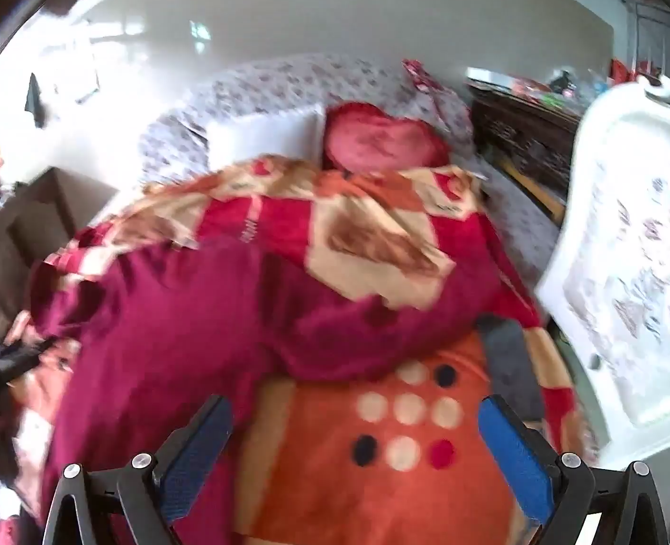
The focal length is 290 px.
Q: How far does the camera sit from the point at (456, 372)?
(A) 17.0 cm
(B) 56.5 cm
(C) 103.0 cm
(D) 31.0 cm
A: D
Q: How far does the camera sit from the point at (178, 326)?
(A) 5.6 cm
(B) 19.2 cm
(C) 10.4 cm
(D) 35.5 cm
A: D
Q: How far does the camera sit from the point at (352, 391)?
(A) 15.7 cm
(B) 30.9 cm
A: B
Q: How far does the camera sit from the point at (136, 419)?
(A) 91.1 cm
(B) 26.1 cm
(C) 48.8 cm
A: B
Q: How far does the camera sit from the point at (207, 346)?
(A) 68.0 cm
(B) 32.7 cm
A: B
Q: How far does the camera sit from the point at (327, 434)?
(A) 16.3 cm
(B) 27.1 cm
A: B
